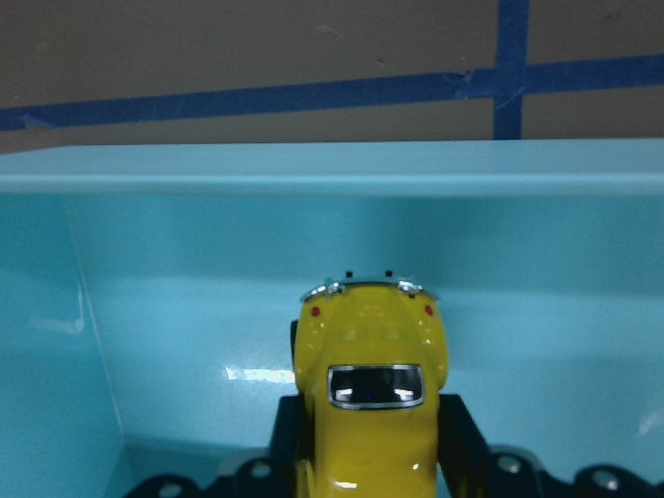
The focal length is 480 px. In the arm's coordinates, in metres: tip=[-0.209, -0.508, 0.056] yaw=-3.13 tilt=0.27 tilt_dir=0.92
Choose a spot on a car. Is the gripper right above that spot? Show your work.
Car: pixel (367, 336)
Where the gripper would land: (369, 422)
Offset right in the image ≈ 0.000 m
Offset up in the image ≈ 0.034 m
Image right, in the arm's axes = (cos(yaw), sin(yaw)) = (cos(-3.13), sin(-3.13)) = (-1.000, -0.012)
Image up, in the arm's axes = (-sin(yaw), cos(yaw)) = (0.012, -1.000)
Move = offset right * image right + offset up * image up = 0.000 * (-1.000, -0.012) + 0.034 * (0.012, -1.000) = (0.000, -0.034) m
Target = tip + move = (-0.209, -0.508) + (0.000, -0.034) = (-0.209, -0.542) m
Length of the move = sqrt(0.000^2 + (-0.034)^2) = 0.034 m
Lined up (within 0.02 m)? 0.034 >= 0.02, so no
